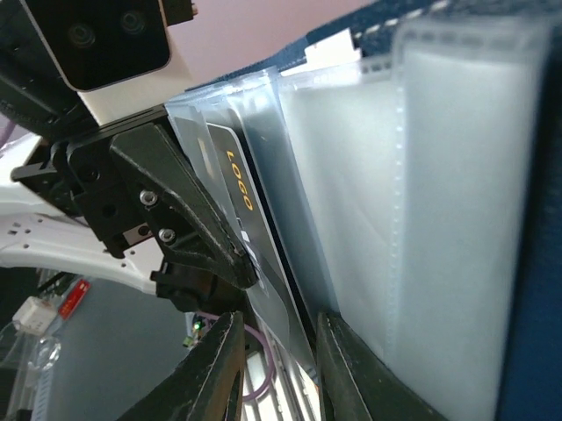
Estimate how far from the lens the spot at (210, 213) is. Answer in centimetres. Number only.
11.6

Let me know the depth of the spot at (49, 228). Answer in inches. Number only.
15.9

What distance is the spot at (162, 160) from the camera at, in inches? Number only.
5.1

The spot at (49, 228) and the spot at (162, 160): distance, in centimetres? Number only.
35.7

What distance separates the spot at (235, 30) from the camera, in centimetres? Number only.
57.8

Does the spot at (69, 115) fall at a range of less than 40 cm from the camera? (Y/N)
Y

